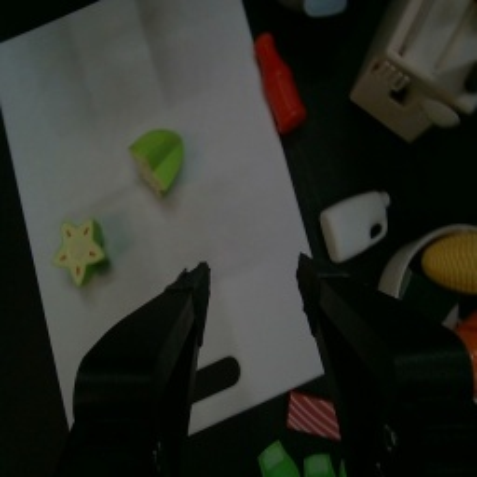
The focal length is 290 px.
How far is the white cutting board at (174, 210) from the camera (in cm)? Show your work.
Real span ≈ 27.2 cm
Edges: (29, 241), (290, 186)
Span in pixels = √((290 - 29)² + (241 - 186)²) = 267 px
Distance from the camera = focal length · real span / span in pixels = 290 · 27.2 / 267 = 29.5 cm
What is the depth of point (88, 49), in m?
0.308
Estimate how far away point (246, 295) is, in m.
0.295
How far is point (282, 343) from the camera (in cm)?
29.3
